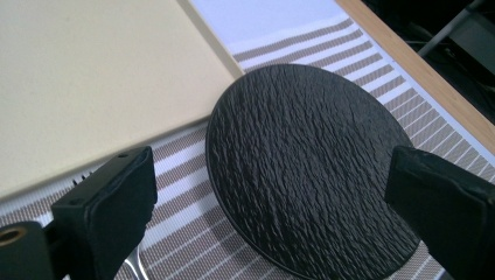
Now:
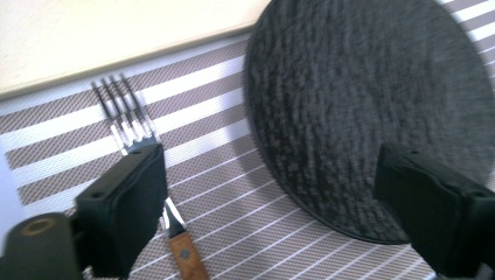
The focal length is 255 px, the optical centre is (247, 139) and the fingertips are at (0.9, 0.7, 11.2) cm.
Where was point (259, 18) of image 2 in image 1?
[214, 108]
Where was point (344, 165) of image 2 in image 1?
[306, 218]
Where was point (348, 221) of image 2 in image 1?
[319, 269]
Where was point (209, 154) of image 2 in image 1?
[184, 229]
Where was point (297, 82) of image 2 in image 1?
[252, 154]
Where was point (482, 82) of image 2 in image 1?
[400, 132]
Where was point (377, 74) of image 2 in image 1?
[317, 138]
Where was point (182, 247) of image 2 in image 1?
out of view
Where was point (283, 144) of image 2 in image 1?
[248, 208]
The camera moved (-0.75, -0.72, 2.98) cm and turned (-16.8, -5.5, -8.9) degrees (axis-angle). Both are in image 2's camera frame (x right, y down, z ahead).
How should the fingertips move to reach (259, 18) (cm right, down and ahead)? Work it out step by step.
Same point in image 1: (214, 108)
Lens distortion: small, but there's too little parallax to triangulate reliably
Estimated depth ≈ 17.5 cm
Right of the camera = (x - centre x) × depth / focal length = (259 - 247) × 17.5 / 255 = 0.8 cm
Down from the camera = (y - centre y) × depth / focal length = (18 - 139) × 17.5 / 255 = -8.3 cm
From the fingertips = (right, down, depth) - fingertips = (0.8, -8.3, 17.5) - (0.9, 0.7, 11.2) = (-0.1, -9.0, 6.3) cm
Is that point where the fingertips would close? no
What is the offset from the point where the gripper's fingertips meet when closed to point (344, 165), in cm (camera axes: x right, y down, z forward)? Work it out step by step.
Same point in image 1: (306, 218)
Lens distortion: small
Corrected for the turn = (306, 218) rotated by (16.8, 5.5, 8.9) degrees = (322, 152)
Shift in x = 322 - 344 = -22 px
Pixels from centre = 322 - 247 = 75 px
Depth = (focal length × move right - pixels from centre × move ahead) / shift = (255 × (-0.75) - 75 × 2.98) / (-22) = (-191.25 - 223.5) / (-22) = -414.75 / (-22) = 18.9 cm
Right of the camera = (x - centre x) × depth / focal length = (344 - 247) × 18.9 / 255 = 7.2 cm
Down from the camera = (y - centre y) × depth / focal length = (165 - 139) × 18.9 / 255 = 1.9 cm
From the fingertips = (right, down, depth) - fingertips = (7.2, 1.9, 18.9) - (0.9, 0.7, 11.2) = (6.3, 1.2, 7.7) cm
Is that point where the fingertips would close? no
